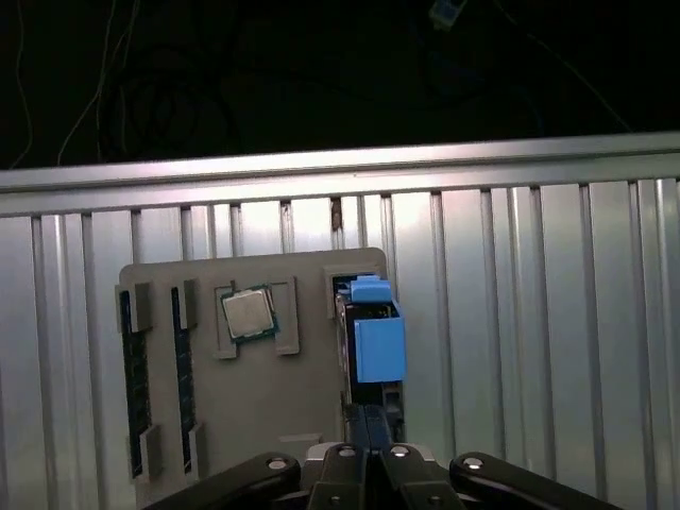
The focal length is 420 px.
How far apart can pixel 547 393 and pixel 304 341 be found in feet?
0.65

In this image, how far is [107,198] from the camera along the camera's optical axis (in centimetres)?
33.0

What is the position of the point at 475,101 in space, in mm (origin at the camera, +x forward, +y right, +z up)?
(1092, 353, 416)

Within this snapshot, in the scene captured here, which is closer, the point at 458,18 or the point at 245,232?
the point at 245,232

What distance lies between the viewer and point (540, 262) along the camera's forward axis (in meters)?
0.33

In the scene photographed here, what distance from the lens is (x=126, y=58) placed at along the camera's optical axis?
3.681 feet

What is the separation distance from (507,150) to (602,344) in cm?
17.3

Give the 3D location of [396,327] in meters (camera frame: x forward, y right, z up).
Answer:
(0.172, 0.023, -0.028)

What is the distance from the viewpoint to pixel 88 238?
33.2 cm

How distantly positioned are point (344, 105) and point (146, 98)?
532mm

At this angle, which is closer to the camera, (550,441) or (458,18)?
(550,441)

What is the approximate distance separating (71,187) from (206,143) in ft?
2.70

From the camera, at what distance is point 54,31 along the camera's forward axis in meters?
1.14

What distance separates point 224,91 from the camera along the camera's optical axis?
3.629 ft

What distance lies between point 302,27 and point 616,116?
867 mm

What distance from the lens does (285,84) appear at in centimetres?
110.3

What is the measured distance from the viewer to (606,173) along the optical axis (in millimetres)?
332

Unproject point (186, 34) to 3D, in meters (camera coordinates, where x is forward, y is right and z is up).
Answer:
(1.113, -0.411, 0.605)

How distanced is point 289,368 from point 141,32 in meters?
1.17

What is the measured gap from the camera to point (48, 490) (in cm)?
33.0

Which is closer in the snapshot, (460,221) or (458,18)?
(460,221)
